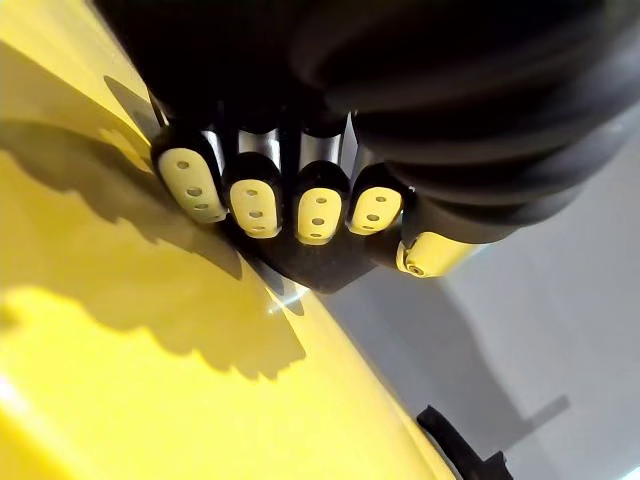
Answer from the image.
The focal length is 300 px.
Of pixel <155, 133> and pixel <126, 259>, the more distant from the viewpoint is pixel <155, 133>.
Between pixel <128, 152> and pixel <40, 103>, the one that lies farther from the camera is pixel <128, 152>.
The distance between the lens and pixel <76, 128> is 8.5 cm.
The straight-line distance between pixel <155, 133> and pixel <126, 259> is 7.8 cm.
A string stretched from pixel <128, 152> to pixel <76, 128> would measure 2.0 cm.
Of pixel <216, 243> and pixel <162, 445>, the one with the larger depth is pixel <216, 243>.
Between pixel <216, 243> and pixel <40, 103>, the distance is 6.3 cm.
